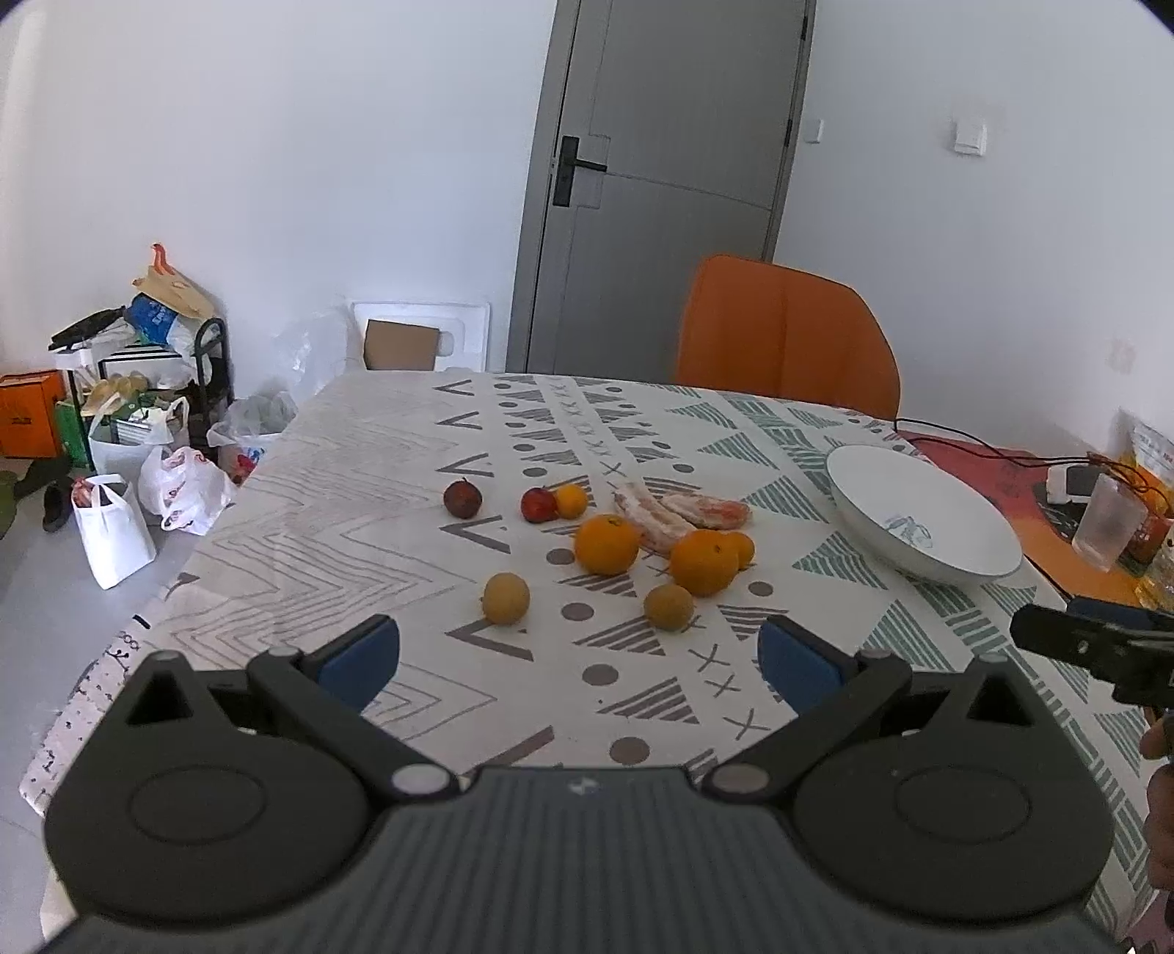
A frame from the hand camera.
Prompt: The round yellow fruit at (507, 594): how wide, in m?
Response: 0.025

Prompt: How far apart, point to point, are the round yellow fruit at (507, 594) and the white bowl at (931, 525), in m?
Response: 0.399

